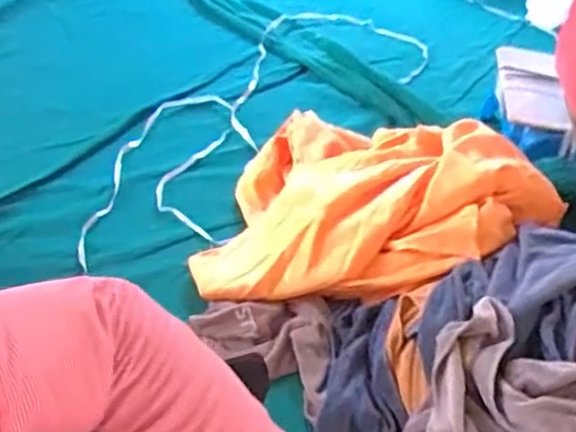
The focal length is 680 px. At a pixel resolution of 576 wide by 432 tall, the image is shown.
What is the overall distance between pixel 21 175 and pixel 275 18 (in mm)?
803

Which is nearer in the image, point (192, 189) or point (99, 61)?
point (192, 189)

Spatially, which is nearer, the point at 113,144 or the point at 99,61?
the point at 113,144

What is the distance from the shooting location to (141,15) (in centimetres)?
174.1

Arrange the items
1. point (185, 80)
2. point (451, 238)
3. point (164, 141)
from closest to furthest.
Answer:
point (451, 238)
point (164, 141)
point (185, 80)

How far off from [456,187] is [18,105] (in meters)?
0.94

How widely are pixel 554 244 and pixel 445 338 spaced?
0.29 meters

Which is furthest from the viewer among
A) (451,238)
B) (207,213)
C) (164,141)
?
(164,141)

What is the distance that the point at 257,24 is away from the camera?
5.548 ft

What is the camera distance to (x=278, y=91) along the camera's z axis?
1.54 metres

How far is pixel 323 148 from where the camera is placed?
48.13 inches

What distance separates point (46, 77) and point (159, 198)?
0.50 meters

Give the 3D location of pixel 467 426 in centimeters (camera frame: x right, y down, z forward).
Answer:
(19.8, 23.2, 74.9)

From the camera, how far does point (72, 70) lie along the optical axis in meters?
1.55

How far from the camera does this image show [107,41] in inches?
65.00

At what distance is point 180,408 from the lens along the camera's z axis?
0.36m

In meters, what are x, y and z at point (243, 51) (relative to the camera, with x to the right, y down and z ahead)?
(-0.106, -0.393, 1.625)

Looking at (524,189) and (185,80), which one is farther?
(185,80)

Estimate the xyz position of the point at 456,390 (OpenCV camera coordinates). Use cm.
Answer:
(19.1, 19.8, 77.3)

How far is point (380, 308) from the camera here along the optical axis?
1002 millimetres

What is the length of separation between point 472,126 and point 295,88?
495 mm

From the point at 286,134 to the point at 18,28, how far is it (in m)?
0.79

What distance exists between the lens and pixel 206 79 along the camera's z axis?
1.53m
